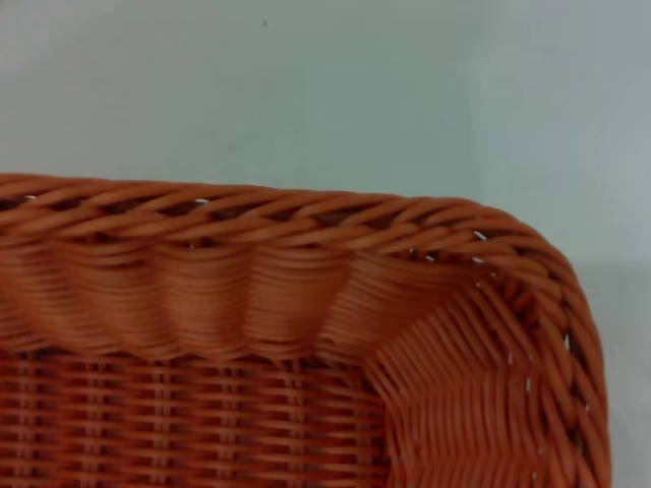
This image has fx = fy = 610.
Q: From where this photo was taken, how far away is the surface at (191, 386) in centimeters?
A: The depth is 23.7 centimetres.
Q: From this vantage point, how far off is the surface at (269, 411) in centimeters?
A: About 23.6 centimetres from the camera.
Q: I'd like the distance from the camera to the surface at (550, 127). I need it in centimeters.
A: The surface at (550, 127) sits about 26.7 centimetres away.
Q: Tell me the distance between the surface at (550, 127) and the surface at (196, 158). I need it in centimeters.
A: Straight line: 15.2 centimetres.
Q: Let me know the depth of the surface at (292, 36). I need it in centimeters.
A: 27.2 centimetres, roughly.
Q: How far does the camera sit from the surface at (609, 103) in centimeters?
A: 27.3 centimetres.
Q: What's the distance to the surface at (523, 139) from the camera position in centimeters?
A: Estimated at 26.5 centimetres.
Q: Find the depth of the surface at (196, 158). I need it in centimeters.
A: About 26.2 centimetres.
